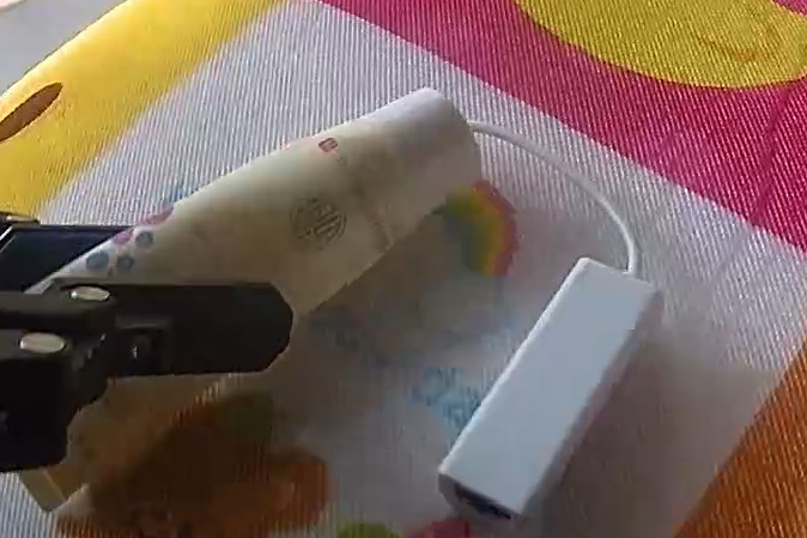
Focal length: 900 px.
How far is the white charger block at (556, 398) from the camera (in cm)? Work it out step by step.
Real span ≈ 2.1 cm
Opposite edges: (506, 365), (590, 421)
Apparent span = √((590 - 506)² + (421 - 365)²) = 101 px
Distance from the camera = focal length × real span / apparent span = 900 × 2.1 / 101 = 18.7 cm
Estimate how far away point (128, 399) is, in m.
0.171
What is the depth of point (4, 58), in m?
1.126
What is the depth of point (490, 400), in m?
0.178
